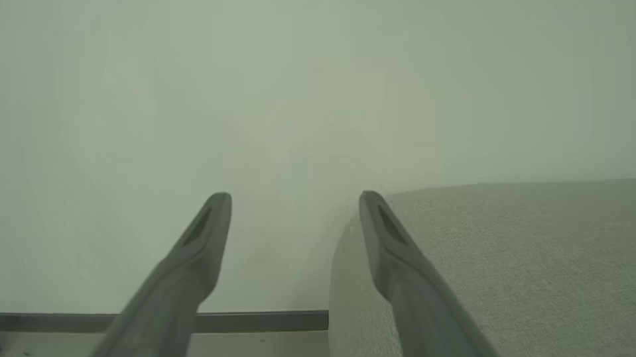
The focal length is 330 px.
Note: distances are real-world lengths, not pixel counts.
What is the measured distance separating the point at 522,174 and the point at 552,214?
174 mm

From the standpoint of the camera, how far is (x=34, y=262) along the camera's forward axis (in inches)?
21.72

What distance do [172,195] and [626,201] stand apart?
58.6 centimetres

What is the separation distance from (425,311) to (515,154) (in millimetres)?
483

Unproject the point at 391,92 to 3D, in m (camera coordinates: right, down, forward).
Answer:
(0.097, -0.114, 0.435)

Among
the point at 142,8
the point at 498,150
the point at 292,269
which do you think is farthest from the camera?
the point at 292,269

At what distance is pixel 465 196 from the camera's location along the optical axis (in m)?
0.391

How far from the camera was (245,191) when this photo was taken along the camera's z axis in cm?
49.6

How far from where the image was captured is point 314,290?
58.2 cm

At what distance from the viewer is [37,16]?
39.4 centimetres

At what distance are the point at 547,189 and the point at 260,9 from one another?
1.357ft

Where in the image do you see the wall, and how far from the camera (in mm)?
(282, 62), 420 mm

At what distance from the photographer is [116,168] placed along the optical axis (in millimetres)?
480

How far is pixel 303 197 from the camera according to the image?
0.501m

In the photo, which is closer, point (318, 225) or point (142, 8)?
point (142, 8)

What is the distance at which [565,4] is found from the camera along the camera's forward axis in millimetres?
390

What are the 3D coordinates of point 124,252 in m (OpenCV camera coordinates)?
(-0.339, 0.130, 0.545)
